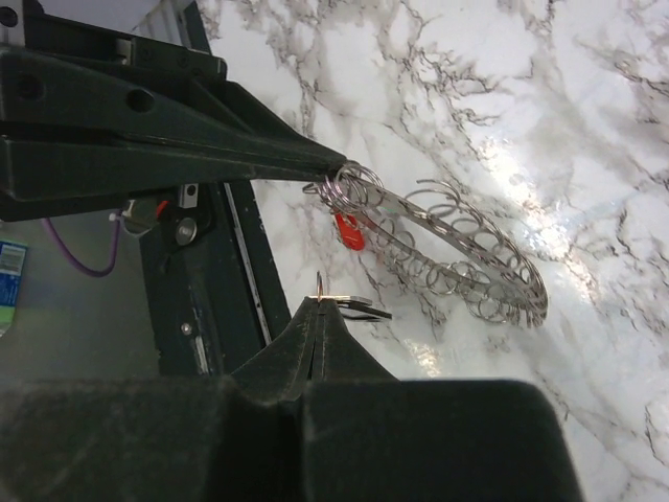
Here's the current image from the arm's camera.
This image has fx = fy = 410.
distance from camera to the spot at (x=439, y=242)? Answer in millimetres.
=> 300 millimetres.
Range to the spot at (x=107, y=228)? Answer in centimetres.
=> 51 centimetres.
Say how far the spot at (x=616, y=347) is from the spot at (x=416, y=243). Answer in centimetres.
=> 14 centimetres.
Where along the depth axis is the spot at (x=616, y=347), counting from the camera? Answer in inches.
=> 9 inches.
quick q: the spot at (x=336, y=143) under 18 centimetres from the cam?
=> No.
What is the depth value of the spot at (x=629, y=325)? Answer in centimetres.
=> 23 centimetres.
